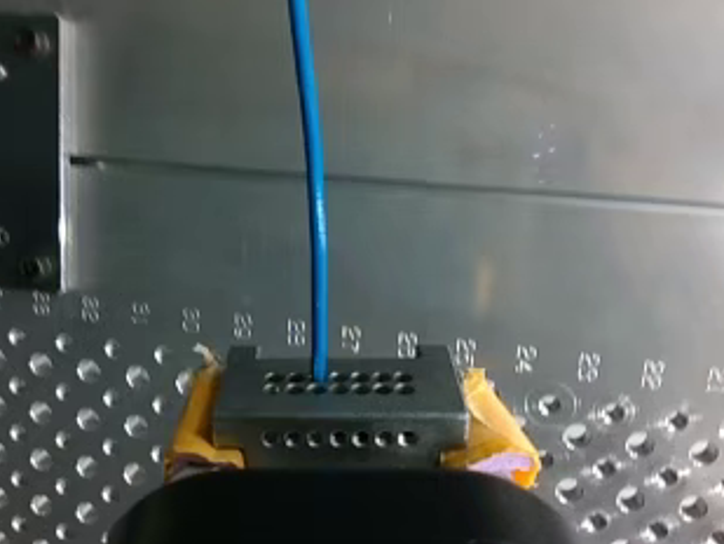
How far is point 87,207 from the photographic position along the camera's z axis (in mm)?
256

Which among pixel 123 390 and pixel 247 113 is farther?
pixel 123 390

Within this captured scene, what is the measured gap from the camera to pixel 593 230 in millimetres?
232

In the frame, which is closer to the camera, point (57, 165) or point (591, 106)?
point (591, 106)

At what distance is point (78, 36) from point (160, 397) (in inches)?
5.25

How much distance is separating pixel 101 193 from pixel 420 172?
11.6cm

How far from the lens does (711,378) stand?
0.234 metres

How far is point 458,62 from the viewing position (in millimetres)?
230

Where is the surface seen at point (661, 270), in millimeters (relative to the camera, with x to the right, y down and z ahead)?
(95, 0, 231)

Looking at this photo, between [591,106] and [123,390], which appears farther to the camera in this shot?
[123,390]

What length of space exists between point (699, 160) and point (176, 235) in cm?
17.4

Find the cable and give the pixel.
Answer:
[312, 170]

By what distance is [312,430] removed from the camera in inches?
4.30

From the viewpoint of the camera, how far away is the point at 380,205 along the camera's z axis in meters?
0.240

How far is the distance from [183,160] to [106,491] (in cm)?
13.5

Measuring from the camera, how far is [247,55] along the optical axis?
0.239 metres

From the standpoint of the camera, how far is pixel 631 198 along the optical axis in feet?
0.752

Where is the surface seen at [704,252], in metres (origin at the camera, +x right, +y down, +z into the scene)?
(0.107, -0.006, 0.228)
